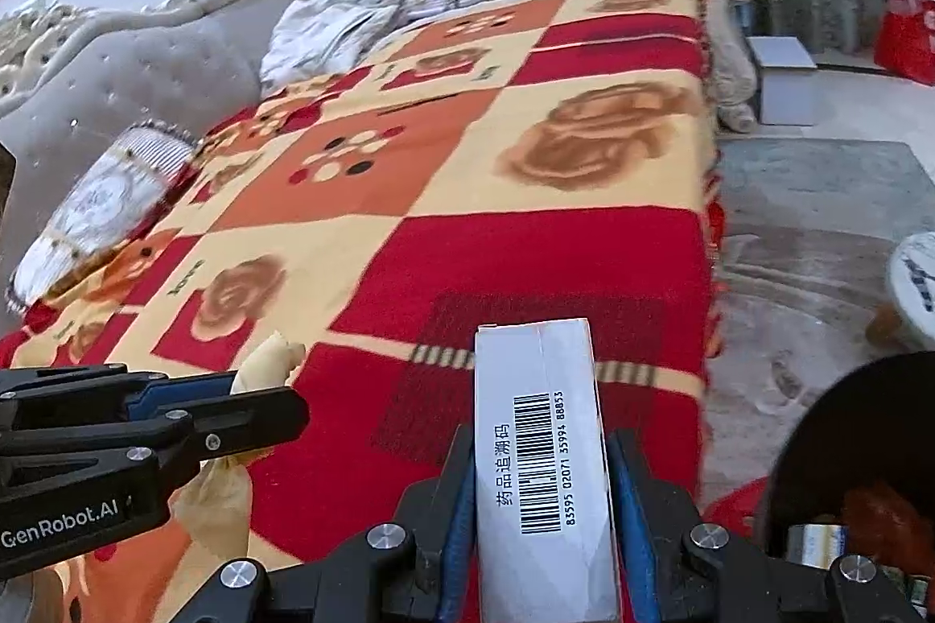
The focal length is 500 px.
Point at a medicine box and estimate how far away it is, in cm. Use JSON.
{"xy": [542, 469], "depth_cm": 10.0}
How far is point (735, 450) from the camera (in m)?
0.686
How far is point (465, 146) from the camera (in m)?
0.457
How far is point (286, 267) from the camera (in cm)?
39.1
